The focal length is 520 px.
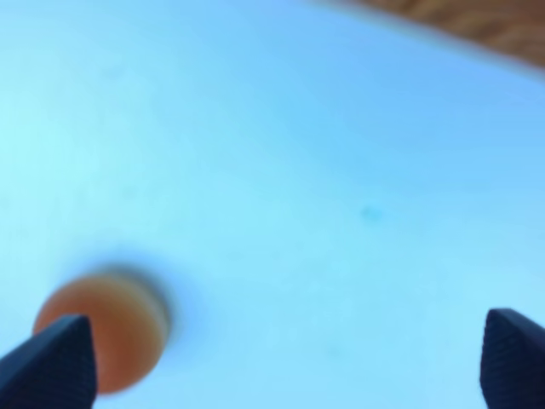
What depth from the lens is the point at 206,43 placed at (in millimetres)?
264

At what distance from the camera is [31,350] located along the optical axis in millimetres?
98

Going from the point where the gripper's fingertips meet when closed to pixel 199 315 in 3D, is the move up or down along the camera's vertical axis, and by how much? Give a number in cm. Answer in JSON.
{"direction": "down", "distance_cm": 3.5}

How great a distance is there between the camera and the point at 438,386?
297mm

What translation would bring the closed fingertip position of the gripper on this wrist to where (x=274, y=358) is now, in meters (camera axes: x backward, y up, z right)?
(-0.187, -0.061, -0.002)

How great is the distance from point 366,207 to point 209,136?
9.2 cm

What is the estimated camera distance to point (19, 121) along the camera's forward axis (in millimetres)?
284

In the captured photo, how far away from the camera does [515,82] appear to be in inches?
9.83

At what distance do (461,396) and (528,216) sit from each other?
0.11 metres

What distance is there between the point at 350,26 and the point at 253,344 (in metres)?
0.18

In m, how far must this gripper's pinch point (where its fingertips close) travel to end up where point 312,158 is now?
0.16

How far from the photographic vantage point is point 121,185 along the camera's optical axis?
0.949ft

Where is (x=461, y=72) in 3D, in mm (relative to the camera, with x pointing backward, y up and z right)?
(-251, 64, 90)

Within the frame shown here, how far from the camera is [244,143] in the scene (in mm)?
274

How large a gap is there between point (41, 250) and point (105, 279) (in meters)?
0.05

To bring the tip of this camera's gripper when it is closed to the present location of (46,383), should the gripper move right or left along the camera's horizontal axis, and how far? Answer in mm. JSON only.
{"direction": "left", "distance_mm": 45}

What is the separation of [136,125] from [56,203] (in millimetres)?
68

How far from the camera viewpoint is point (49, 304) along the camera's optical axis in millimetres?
279

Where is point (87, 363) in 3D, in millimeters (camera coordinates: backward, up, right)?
(-115, -35, -41)

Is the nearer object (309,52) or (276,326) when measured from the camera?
(309,52)

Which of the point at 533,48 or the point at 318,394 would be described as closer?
the point at 533,48

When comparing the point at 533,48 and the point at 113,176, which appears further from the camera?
the point at 113,176

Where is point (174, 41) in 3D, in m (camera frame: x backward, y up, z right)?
(-0.266, 0.083, -0.051)

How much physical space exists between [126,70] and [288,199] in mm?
107

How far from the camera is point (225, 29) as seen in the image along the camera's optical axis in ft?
0.85
